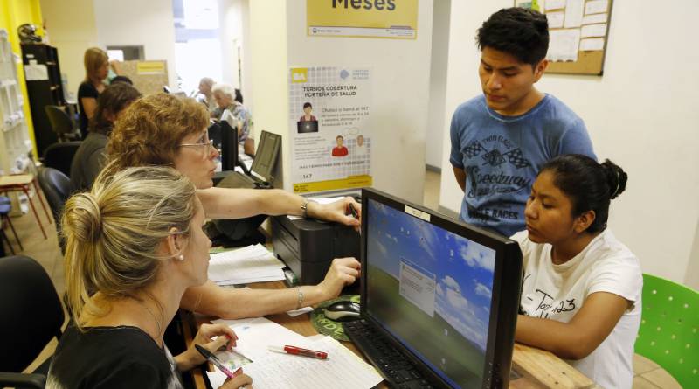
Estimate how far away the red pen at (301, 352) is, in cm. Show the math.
Edge pixels: (268, 347), (327, 356)
Real size parallel to the image plane ≈ 14.1 cm
Apparent size = sqrt((327 - 268)^2 + (356 - 347)^2) = 60 px
Focal length ≈ 470 px
Depth = focal length * real size / apparent size = 470 * 14.1 / 60 = 110.5 cm
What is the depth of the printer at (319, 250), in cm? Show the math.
Edge pixels: (272, 247), (360, 247)
Real size parallel to the image plane ≈ 27.6 cm
Apparent size = 360 - 272 = 88 px
Depth = focal length * real size / apparent size = 470 * 27.6 / 88 = 147.4 cm
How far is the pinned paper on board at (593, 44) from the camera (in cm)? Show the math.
Edge pixels: (579, 45), (604, 43)
Real size parallel to the image plane ≈ 15.6 cm
Apparent size = sqrt((604 - 579)^2 + (45 - 43)^2) = 25 px
Depth = focal length * real size / apparent size = 470 * 15.6 / 25 = 293.3 cm
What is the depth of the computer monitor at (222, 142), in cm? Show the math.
Edge pixels: (222, 120), (225, 171)
Real size parallel to the image plane ≈ 26.5 cm
Apparent size = sqrt((225 - 222)^2 + (171 - 120)^2) = 51 px
Depth = focal length * real size / apparent size = 470 * 26.5 / 51 = 244.2 cm
